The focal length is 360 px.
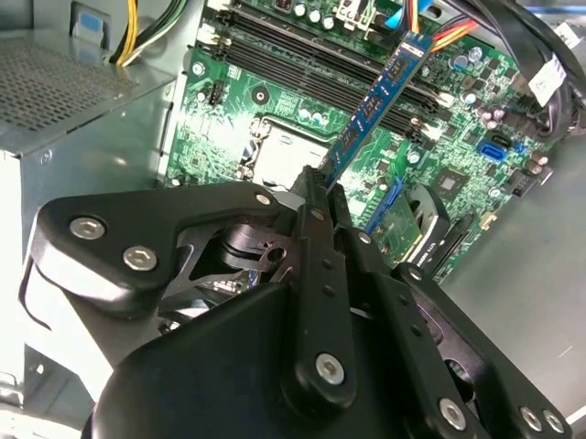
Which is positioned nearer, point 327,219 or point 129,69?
point 327,219

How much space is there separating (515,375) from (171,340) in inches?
3.40

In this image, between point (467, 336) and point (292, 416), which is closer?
point (292, 416)

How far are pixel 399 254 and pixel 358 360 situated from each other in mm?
147

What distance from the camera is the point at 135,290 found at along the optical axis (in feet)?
0.22

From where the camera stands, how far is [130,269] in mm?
70

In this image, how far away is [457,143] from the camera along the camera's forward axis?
0.25 meters

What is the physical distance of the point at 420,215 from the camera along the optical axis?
0.22 m

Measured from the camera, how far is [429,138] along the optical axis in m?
0.23

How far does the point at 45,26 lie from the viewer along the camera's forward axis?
241 millimetres

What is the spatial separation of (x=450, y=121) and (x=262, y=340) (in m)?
0.22

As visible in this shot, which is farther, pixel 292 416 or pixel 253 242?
pixel 253 242

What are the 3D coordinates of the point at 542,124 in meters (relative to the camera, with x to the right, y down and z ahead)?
(0.141, -0.052, 0.202)

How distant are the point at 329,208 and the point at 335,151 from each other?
0.04 meters

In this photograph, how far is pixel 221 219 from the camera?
100 mm

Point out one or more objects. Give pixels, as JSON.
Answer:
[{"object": "cables", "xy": [448, 32]}]

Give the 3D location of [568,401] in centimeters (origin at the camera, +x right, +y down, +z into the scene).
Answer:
(13.5, 9.1, 17.6)

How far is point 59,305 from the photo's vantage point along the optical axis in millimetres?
72
